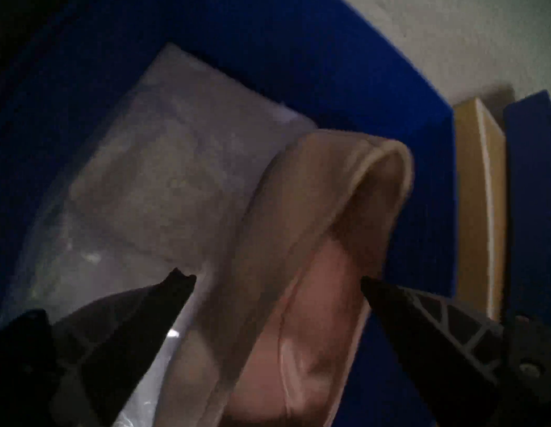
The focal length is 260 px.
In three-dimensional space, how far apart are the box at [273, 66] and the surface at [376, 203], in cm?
10.2
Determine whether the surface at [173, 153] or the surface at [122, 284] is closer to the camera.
surface at [122, 284]
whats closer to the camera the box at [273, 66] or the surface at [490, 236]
surface at [490, 236]
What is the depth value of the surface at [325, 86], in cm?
15.1
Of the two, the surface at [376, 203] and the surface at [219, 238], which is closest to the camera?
surface at [376, 203]
